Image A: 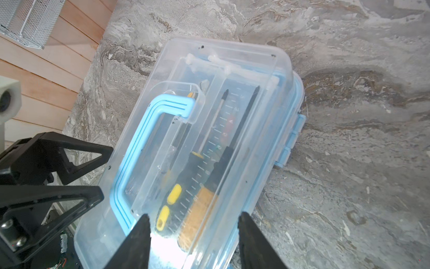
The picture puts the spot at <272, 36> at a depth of 10.9 in.
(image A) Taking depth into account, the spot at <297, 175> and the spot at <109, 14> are 30.6 in apart.
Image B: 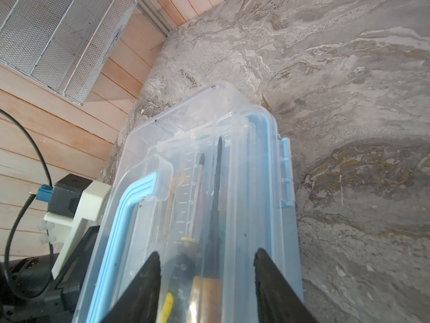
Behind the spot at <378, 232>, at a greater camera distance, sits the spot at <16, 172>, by 13.6 in.
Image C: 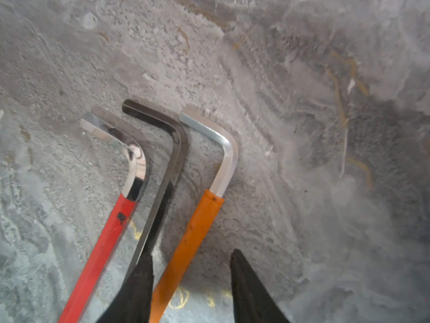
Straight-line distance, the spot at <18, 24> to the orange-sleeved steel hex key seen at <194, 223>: 6.7 in.
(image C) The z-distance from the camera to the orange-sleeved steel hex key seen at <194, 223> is 3.8 in.
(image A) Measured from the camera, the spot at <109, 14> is 23.1 in away.
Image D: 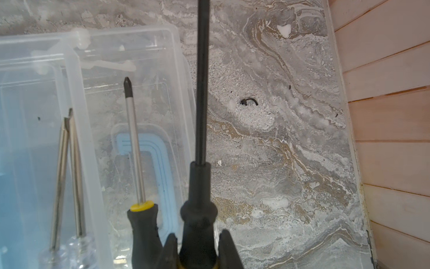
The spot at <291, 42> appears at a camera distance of 11.3 in.
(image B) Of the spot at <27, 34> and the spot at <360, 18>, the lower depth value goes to the spot at <360, 18>.
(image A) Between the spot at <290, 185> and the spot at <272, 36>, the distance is 8.2 in.
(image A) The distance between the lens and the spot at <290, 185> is 8.8 in.
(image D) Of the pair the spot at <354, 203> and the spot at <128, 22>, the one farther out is the spot at <354, 203>.
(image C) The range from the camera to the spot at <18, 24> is 4.1 in.
